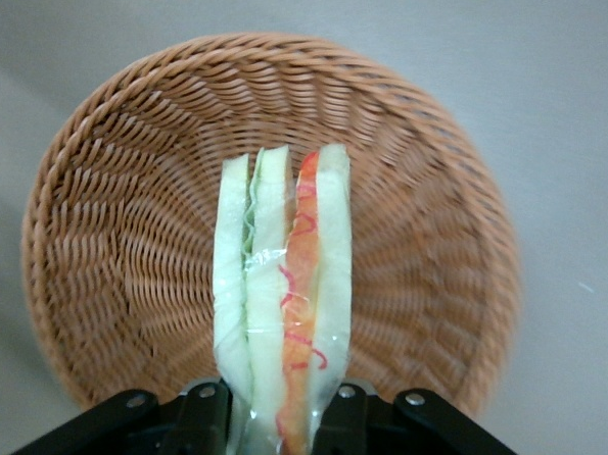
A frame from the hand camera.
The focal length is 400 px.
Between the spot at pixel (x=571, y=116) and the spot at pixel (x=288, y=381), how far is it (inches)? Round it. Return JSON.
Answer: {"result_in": 9}
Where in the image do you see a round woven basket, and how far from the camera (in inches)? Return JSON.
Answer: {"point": [108, 238], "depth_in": 11}
